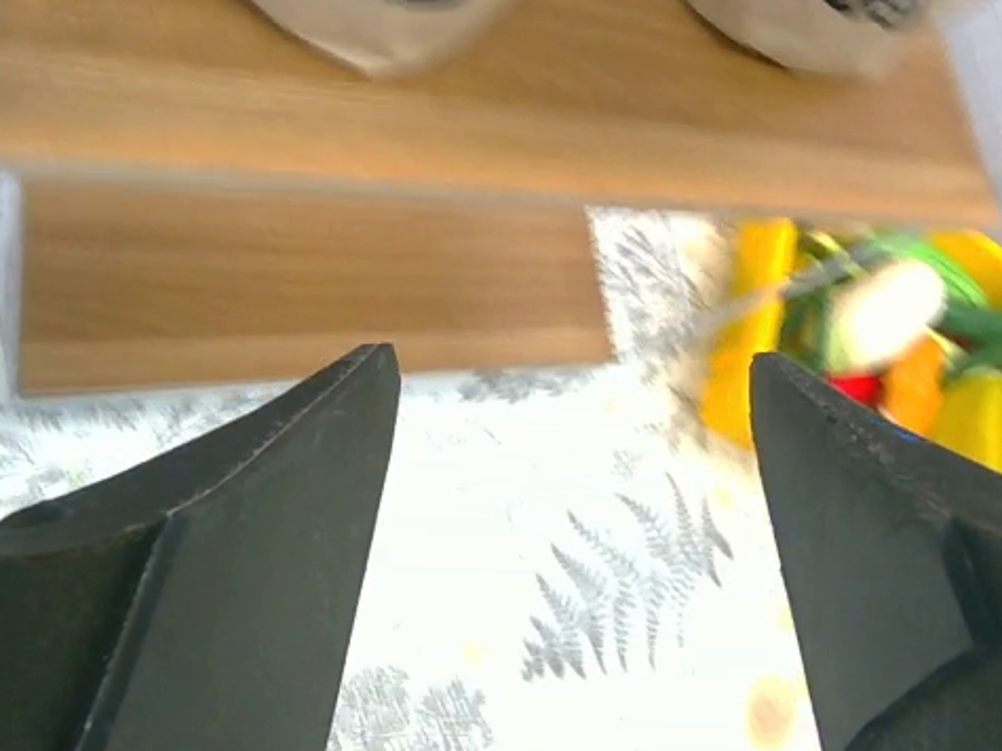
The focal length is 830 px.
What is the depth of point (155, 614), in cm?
6.8
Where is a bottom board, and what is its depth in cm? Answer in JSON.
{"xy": [157, 285], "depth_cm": 36.3}
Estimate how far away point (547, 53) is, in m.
0.21
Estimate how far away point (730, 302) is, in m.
0.55
